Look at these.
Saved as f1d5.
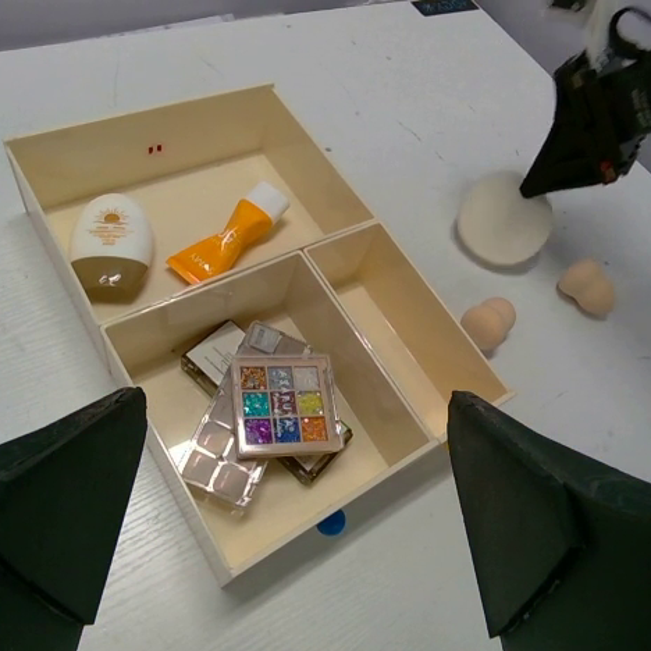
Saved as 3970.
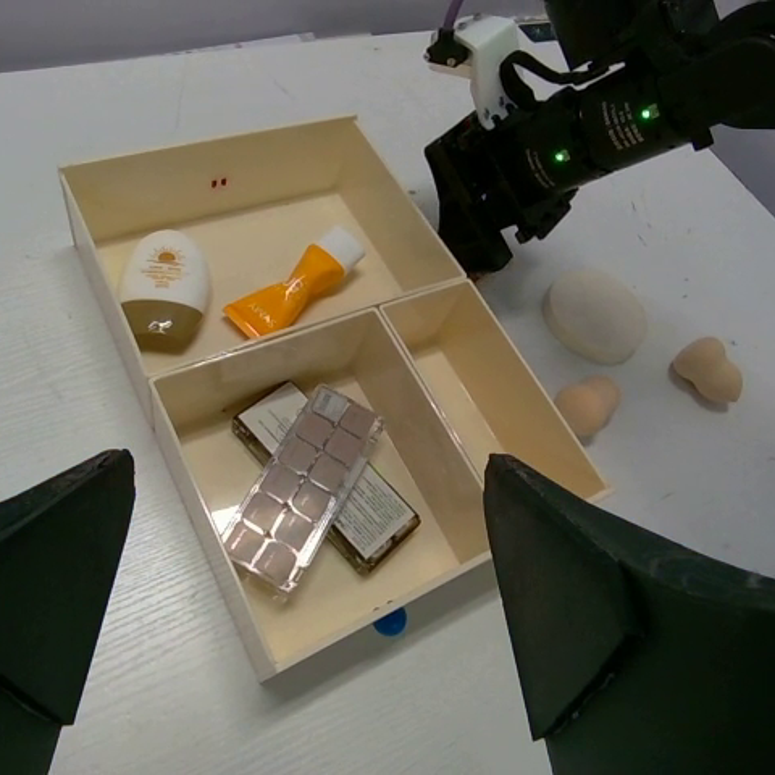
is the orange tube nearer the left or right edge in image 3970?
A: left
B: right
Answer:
A
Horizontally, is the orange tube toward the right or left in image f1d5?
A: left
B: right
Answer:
A
